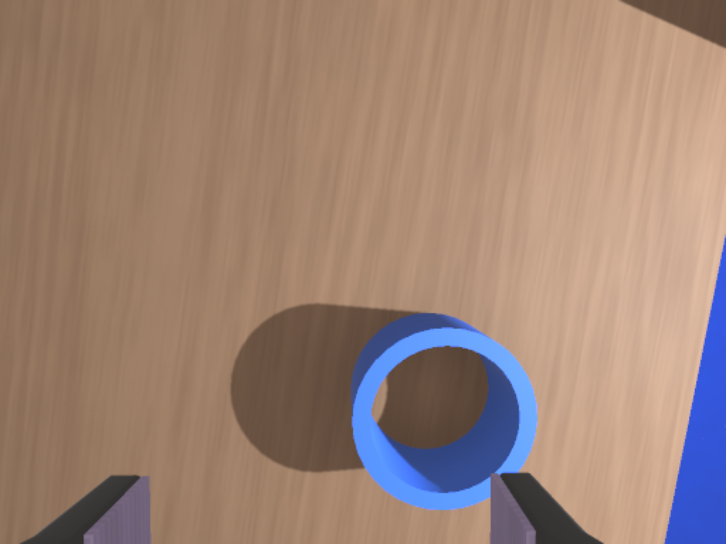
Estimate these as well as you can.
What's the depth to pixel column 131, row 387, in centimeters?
Roughly 25.8 centimeters from the viewpoint.

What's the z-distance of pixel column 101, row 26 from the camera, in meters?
Its depth is about 0.245 meters.

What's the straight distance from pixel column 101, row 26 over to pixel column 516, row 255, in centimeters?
Around 27.4 centimeters.

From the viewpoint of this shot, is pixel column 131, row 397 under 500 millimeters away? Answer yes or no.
yes

